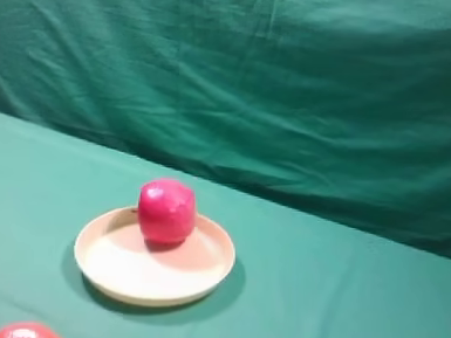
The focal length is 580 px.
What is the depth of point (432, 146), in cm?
69.6
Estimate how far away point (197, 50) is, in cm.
78.3
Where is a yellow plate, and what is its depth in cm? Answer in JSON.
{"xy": [136, 274], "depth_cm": 65.0}
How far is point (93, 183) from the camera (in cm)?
81.4
